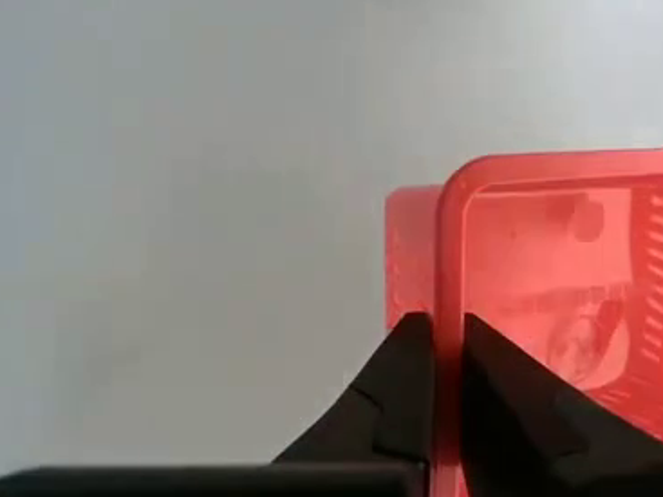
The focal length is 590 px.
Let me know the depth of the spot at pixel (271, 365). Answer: 27.7 centimetres.
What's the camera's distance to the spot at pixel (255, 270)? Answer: 27.8 centimetres.
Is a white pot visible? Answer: No.
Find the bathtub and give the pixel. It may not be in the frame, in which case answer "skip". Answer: skip
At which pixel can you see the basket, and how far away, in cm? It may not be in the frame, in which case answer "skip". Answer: (560, 308), 18.5 centimetres
